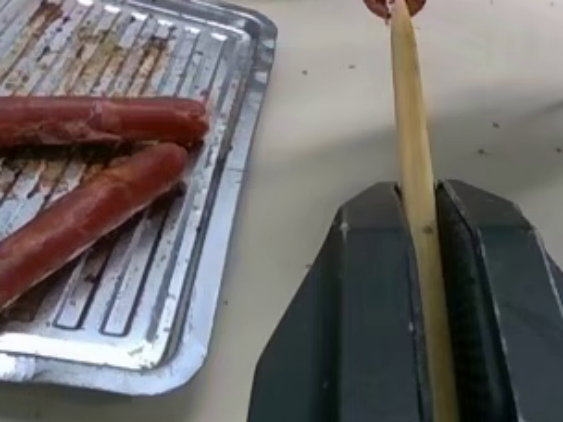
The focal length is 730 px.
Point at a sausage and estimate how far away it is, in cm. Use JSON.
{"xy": [126, 187], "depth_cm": 22.1}
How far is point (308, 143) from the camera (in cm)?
30.9
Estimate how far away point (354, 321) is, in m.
0.066
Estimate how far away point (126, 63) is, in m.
0.311
